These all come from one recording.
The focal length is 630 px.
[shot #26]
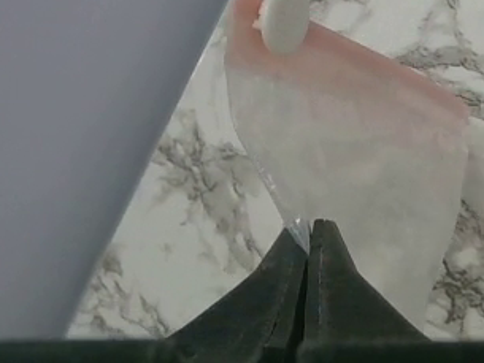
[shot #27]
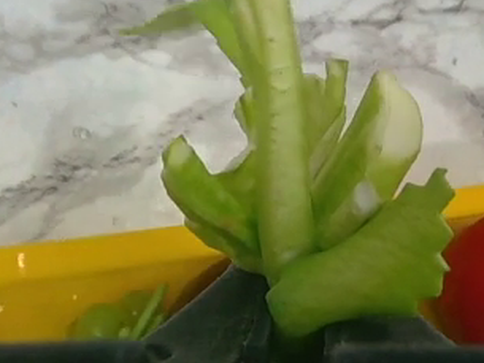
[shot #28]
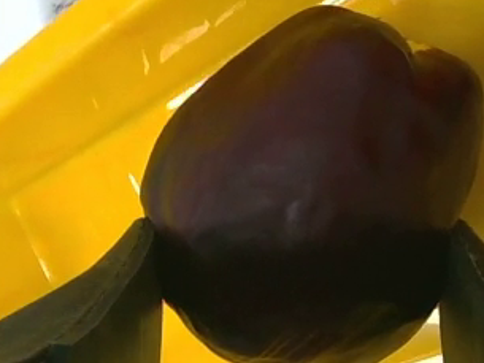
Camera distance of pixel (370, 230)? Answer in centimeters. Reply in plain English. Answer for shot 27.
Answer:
Approximately 9.4 centimeters.
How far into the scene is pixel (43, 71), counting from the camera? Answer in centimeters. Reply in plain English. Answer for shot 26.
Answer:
Depth: 59.4 centimeters.
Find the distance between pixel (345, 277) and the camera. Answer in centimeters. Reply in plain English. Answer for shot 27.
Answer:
It's about 8.9 centimeters away.
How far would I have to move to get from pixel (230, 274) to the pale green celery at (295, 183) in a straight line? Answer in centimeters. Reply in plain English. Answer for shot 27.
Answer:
Somewhere around 2.1 centimeters.
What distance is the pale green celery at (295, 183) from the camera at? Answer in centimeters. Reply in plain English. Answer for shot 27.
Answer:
The depth is 10.4 centimeters.
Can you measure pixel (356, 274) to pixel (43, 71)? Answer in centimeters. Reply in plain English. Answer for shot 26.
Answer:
It's about 53.9 centimeters.
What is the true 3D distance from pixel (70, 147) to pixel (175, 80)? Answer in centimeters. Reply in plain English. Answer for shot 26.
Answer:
Best guess: 12.0 centimeters.
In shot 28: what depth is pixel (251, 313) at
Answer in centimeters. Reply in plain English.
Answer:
I'd estimate 11.9 centimeters.
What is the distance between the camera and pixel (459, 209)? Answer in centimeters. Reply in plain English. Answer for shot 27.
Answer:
It's roughly 24.3 centimeters from the lens.
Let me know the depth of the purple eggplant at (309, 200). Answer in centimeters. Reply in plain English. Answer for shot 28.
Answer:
The purple eggplant at (309, 200) sits about 11.0 centimeters away.
